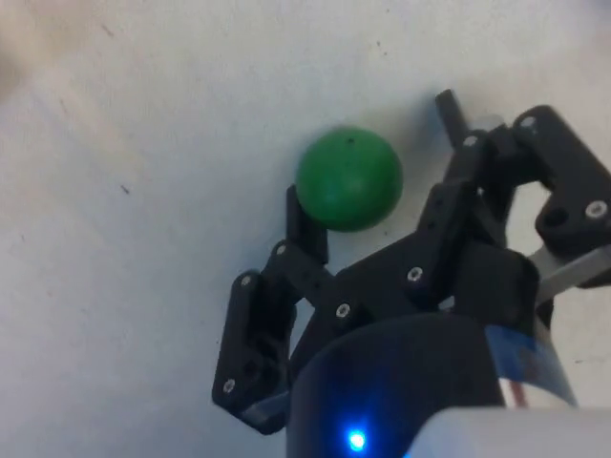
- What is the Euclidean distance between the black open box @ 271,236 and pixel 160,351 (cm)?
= No black open box visible.
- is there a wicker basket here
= No.
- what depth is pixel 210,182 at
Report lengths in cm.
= 26.1
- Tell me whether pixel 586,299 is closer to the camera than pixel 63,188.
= No.
